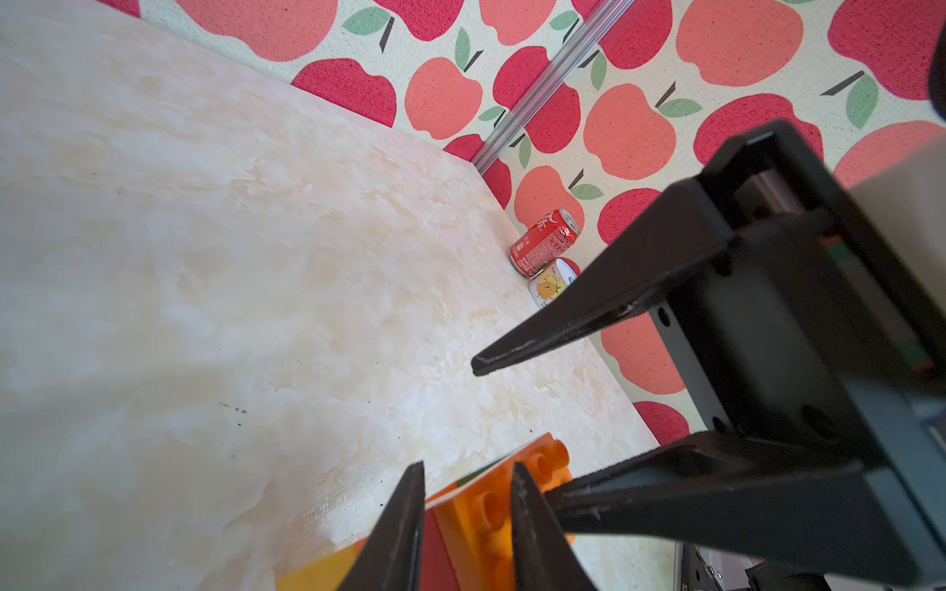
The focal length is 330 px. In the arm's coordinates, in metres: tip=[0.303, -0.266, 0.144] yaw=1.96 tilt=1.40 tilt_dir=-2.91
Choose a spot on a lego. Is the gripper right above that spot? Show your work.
Lego: pixel (484, 517)
Spot straight below the gripper: (466, 476)
Error right in the picture ≈ 0.003 m
Error up in the picture ≈ -0.010 m
Picture right, in the arm's axes = (cos(yaw), sin(yaw)) = (cos(1.96), sin(1.96)) = (-0.379, 0.925)
Picture up, in the arm's axes = (-sin(yaw), cos(yaw)) = (-0.925, -0.379)
Move = error right * picture right + error up * picture up = 0.003 * (-0.379, 0.925) + (-0.010) * (-0.925, -0.379) = (0.008, 0.007) m
Target = tip + move = (0.303, -0.266) + (0.008, 0.007) = (0.311, -0.259) m
Distance to move = sqrt(0.008^2 + 0.007^2) = 0.011 m
Lined up (within 0.02 m)? 0.011 < 0.02, so yes
